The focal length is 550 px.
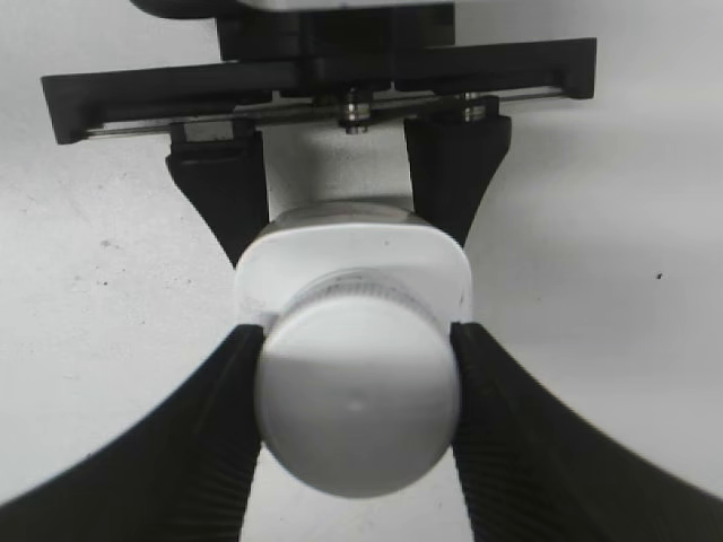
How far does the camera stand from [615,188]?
22.2 centimetres

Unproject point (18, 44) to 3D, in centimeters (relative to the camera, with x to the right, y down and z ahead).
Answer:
(-13.3, -7.9, 21.4)

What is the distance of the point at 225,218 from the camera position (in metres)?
0.151

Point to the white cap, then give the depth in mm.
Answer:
(356, 405), 97 mm

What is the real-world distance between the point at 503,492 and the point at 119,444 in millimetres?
56

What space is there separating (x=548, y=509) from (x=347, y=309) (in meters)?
0.044

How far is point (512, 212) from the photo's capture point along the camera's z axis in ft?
0.732

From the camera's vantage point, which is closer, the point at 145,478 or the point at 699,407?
the point at 145,478

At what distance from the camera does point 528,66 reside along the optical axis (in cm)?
15.8

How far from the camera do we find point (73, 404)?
23.2 centimetres

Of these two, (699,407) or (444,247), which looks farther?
(699,407)

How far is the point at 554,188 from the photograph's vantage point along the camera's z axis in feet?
0.729

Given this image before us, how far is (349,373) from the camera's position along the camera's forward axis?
0.096 metres

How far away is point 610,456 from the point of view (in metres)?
0.072

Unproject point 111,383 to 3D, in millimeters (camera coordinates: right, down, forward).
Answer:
(-105, 55, 231)

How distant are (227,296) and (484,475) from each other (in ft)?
0.506

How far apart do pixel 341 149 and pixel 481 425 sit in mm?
145

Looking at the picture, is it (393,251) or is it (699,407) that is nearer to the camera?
(393,251)
